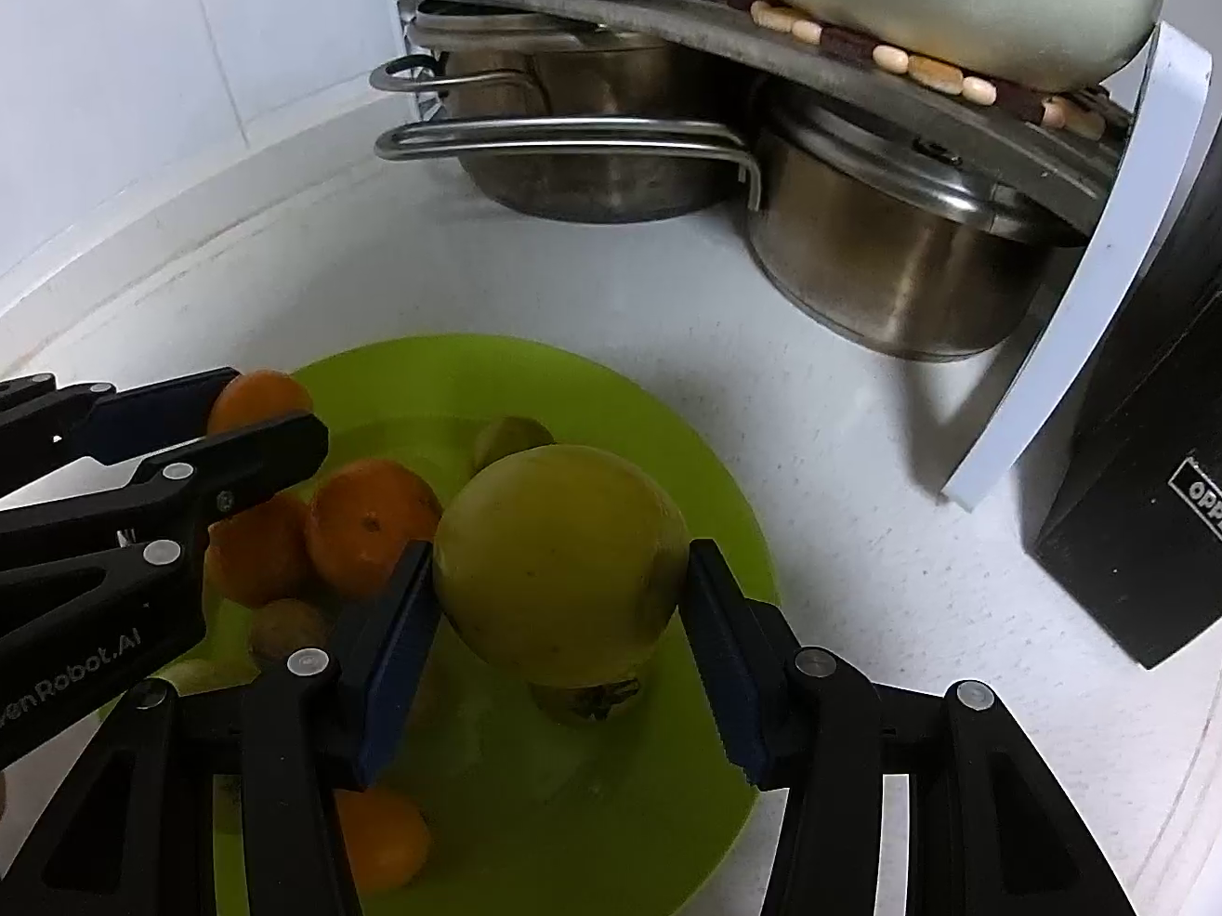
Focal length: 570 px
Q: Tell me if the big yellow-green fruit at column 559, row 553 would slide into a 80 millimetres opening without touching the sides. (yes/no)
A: yes
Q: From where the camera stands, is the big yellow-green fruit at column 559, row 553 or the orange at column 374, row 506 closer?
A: the big yellow-green fruit
